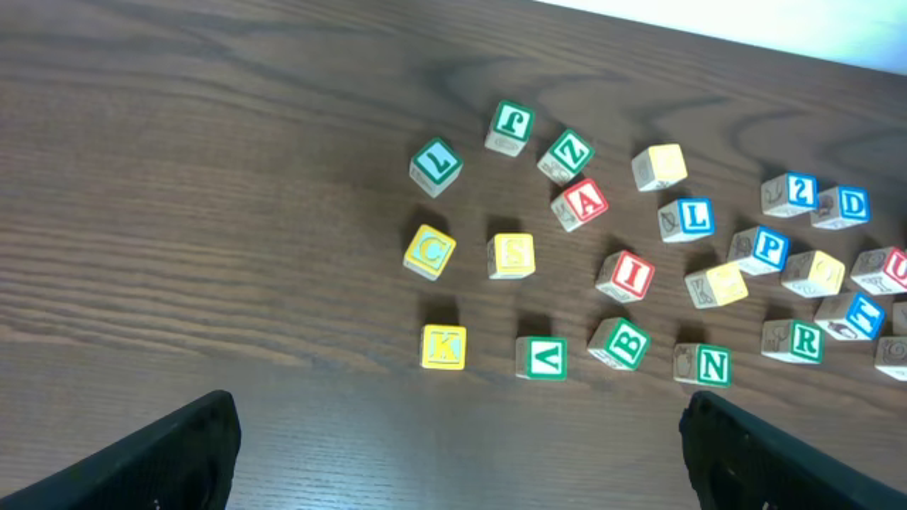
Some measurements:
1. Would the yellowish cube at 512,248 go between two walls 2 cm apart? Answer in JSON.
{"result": false}
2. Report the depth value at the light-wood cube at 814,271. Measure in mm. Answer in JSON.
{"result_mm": 387}
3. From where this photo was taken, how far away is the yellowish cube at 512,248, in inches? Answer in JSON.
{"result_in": 13.8}
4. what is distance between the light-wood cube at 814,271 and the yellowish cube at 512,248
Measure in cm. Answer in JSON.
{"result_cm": 26.5}
